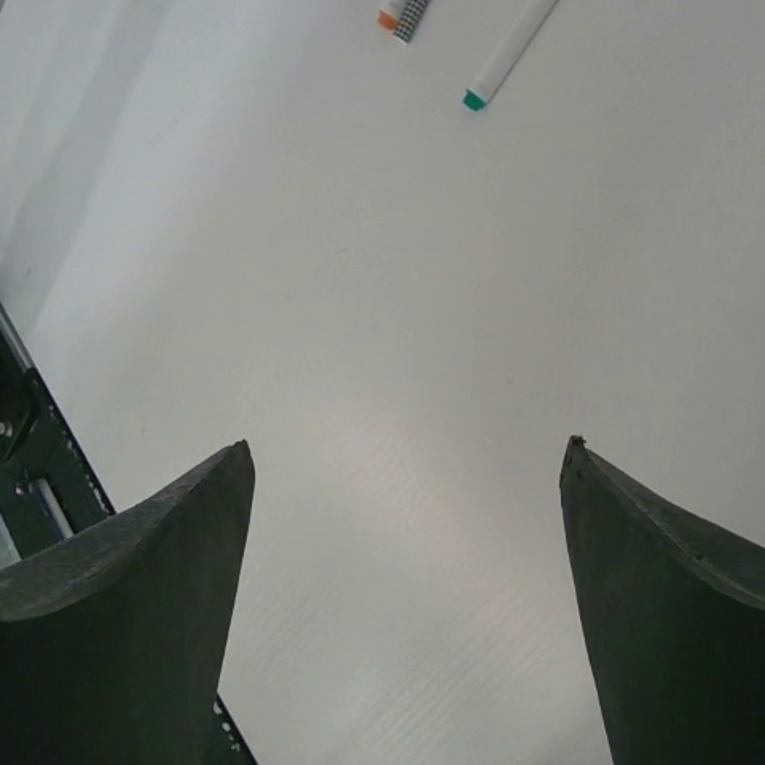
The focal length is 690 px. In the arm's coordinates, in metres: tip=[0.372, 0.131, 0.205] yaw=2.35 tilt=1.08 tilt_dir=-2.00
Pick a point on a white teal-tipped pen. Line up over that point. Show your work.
White teal-tipped pen: at (490, 75)
Going straight down, the gripper lands at: (640, 449)
Offset right in the image ≈ -0.072 m
Offset up in the image ≈ 0.195 m
Image right, in the arm's axes = (cos(yaw), sin(yaw)) = (cos(2.35), sin(2.35)) = (-0.703, 0.711)
Image up, in the arm's axes = (-sin(yaw), cos(yaw)) = (-0.711, -0.703)
Move = offset right · image right + offset up · image up = -0.072 · (-0.703, 0.711) + 0.195 · (-0.711, -0.703) = (-0.088, -0.188) m
Goal = tip + move = (0.372, 0.131) + (-0.088, -0.188) = (0.284, -0.057) m
Distance to move = √((-0.088)² + (-0.188)²) = 0.208 m
Lined up already (within 0.02 m)? 0.208 ≥ 0.02, so no
